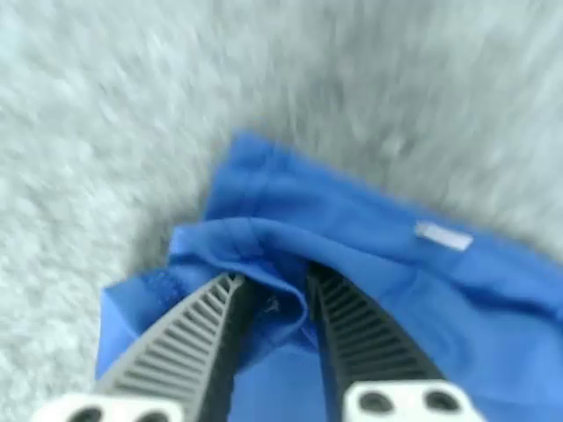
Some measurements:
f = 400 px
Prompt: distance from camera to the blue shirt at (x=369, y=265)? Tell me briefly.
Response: Depth: 13.6 cm.

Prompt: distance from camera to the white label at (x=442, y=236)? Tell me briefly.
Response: Depth: 14.2 cm.

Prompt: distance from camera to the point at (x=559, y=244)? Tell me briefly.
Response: Depth: 15.5 cm.

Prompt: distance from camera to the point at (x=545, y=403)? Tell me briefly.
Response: Depth: 14.6 cm.

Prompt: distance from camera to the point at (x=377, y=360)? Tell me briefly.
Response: Depth: 8.9 cm.

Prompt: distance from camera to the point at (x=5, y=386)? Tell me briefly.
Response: Depth: 15.7 cm.

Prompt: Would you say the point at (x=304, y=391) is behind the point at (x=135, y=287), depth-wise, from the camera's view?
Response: yes

